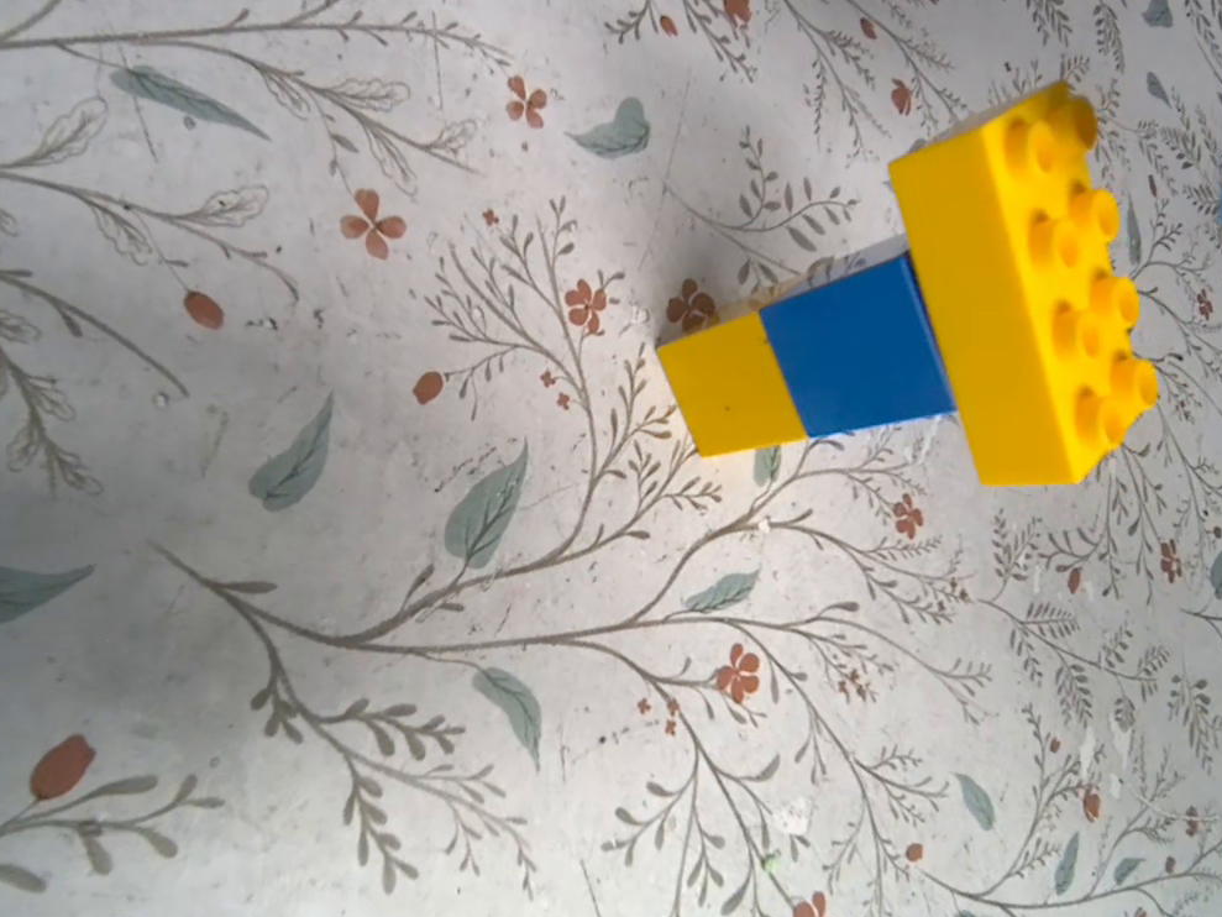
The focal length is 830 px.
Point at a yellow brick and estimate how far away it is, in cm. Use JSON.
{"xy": [1008, 224], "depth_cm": 13.4}
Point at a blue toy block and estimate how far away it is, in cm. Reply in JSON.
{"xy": [853, 336], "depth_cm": 17.0}
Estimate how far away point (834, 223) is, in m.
0.268
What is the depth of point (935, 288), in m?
0.148
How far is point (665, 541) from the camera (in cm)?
22.3
